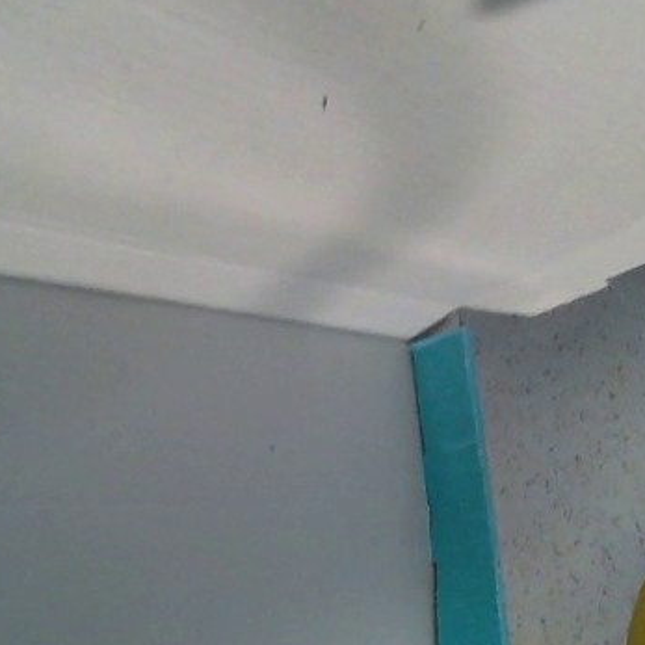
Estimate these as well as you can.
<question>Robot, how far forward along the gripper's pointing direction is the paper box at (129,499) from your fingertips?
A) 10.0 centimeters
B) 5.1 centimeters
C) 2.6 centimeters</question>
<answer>A</answer>
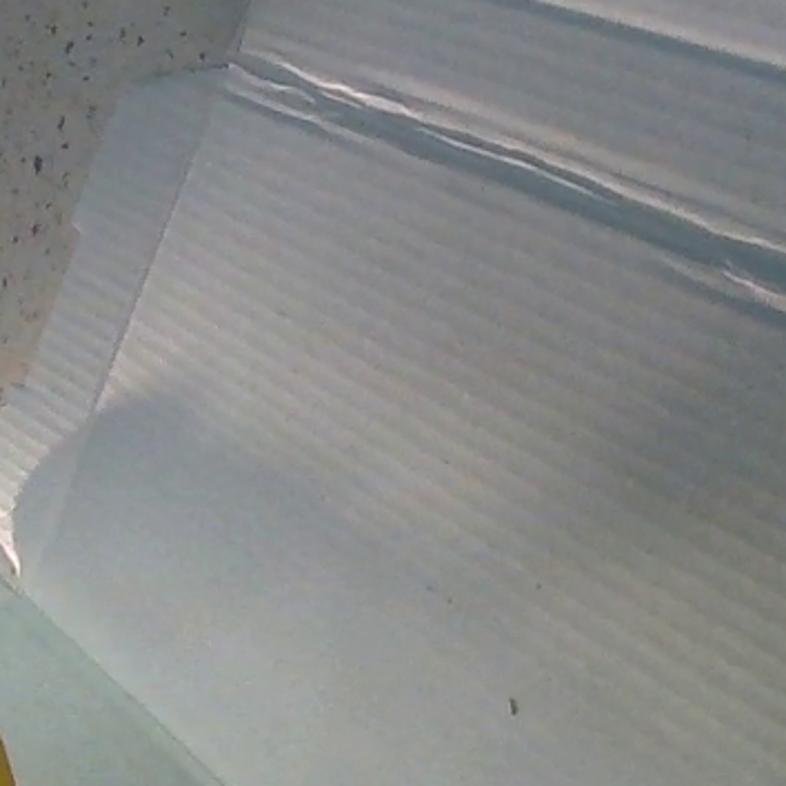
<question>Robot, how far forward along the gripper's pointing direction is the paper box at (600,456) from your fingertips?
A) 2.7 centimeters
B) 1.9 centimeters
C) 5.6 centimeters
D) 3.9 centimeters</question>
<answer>C</answer>
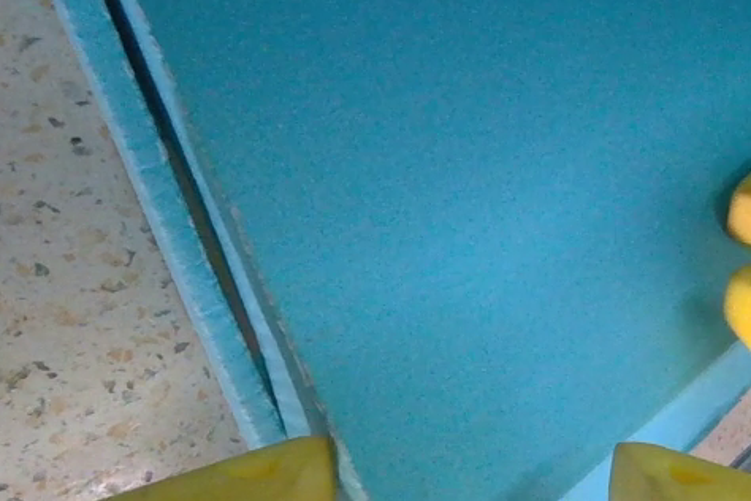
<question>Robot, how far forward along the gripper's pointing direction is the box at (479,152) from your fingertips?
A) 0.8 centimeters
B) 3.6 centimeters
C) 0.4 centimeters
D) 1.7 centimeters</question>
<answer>B</answer>
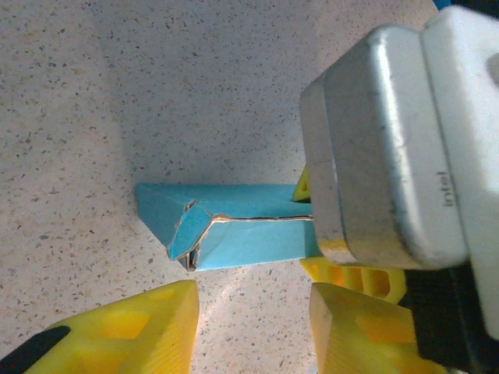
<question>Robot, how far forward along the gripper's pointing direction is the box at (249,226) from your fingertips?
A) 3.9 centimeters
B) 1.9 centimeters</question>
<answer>A</answer>
